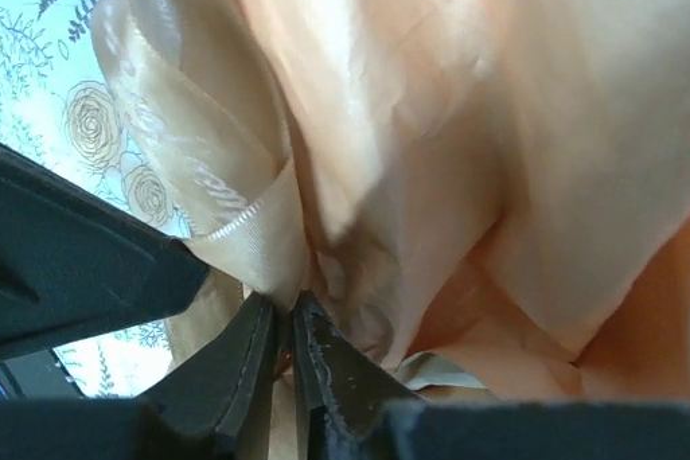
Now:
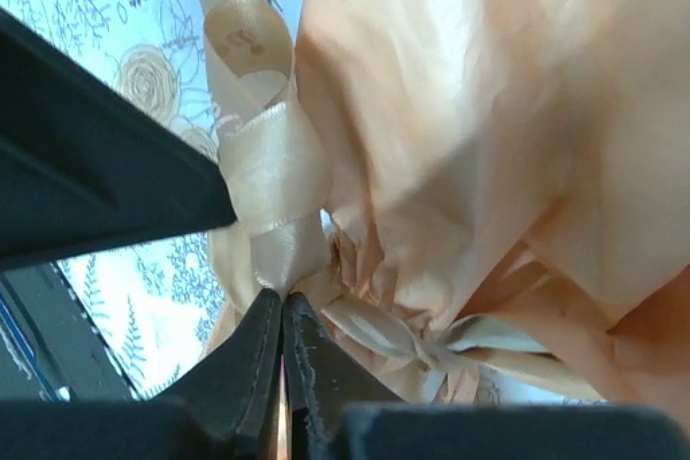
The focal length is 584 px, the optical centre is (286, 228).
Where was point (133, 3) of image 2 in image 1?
[73, 38]
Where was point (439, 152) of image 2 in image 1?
[353, 182]
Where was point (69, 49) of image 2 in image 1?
[15, 92]
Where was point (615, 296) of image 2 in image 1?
[575, 330]
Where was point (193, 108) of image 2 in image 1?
[140, 142]
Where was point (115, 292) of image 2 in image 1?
hidden
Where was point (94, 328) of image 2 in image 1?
[69, 377]
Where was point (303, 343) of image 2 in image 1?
on the gripper
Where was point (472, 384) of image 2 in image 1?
hidden
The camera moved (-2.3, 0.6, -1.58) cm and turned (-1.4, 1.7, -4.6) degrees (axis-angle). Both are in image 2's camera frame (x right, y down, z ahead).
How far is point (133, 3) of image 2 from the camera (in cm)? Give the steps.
Same point in image 1: (73, 38)
Lens distortion: small
Without the rotation = (73, 38) rotated by (1.4, -1.7, 4.6) degrees = (68, 2)
Disparity in x = 68 - 133 = -65 px
Pixels from centre = 68 - 286 = -218 px
Depth = (focal length · move right - pixels from centre · move ahead) / disparity = (584 · (-2.3) - (-218) · (-1.58)) / (-65) = (-1343.2 - 344.44) / (-65) = -1687.64 / (-65) = 26.0 cm
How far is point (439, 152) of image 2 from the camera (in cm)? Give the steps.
Same point in image 1: (353, 182)
Lens distortion: small
Without the rotation = (353, 182) rotated by (1.4, -1.7, 4.6) degrees = (340, 173)
Disparity in x = 340 - 439 = -99 px
Pixels from centre = 340 - 286 = 54 px
Depth = (focal length · move right - pixels from centre · move ahead) / disparity = (584 · (-2.3) - 54 · (-1.58)) / (-99) = (-1343.2 - (-85.32)) / (-99) = -1257.88 / (-99) = 12.7 cm
